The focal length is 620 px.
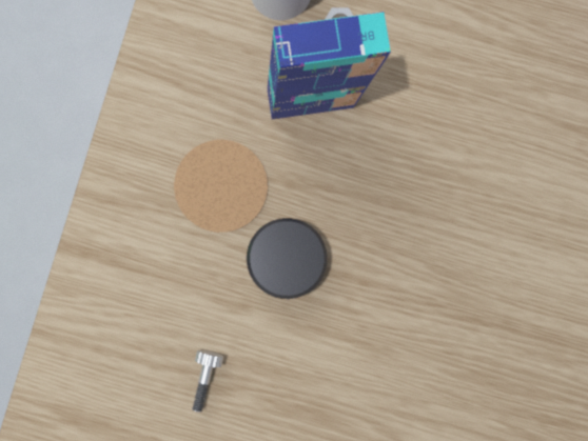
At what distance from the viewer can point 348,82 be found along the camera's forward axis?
1.936ft

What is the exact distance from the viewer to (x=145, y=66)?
687 millimetres

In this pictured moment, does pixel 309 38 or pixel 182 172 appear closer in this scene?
pixel 309 38

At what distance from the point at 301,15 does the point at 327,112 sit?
0.12m

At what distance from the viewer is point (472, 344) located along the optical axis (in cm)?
69.2

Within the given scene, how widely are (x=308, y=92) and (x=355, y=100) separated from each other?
3.27 inches

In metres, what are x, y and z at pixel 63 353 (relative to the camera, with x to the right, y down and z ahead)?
(-0.247, 0.143, 0.659)

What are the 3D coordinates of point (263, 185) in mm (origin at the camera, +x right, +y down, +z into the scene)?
(-33, -38, 684)

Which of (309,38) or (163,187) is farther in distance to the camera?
(163,187)

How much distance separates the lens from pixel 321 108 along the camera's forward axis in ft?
2.23

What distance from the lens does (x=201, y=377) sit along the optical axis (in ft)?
2.13

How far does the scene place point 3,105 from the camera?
5.019ft

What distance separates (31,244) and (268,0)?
109.6 centimetres

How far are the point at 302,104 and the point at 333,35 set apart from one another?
13.8 cm

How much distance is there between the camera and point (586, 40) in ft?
2.38

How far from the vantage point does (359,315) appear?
685 millimetres
